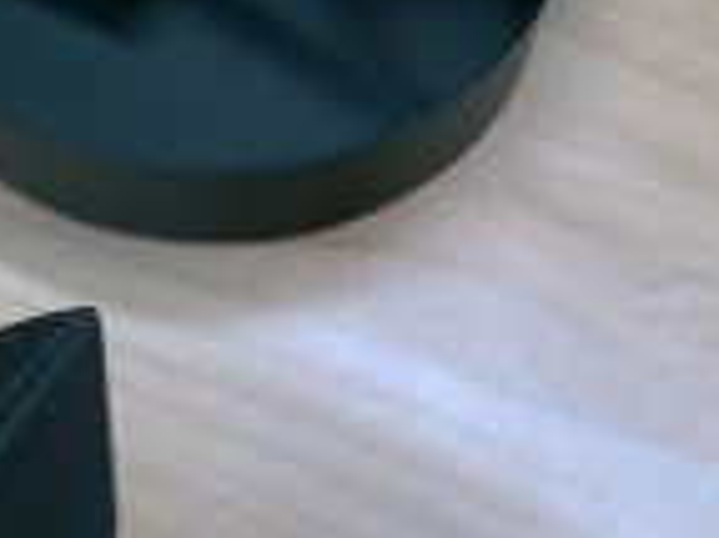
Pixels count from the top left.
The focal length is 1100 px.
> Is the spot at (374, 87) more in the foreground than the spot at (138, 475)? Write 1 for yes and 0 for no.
0
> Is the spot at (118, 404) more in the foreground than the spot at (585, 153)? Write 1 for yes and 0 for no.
1
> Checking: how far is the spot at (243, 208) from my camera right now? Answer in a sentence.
The camera sees the spot at (243, 208) at a depth of 21.4 cm.
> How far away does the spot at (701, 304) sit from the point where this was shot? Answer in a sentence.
From the look of it, the spot at (701, 304) is 23.1 cm from the camera.
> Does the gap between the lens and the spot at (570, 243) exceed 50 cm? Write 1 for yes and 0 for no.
0
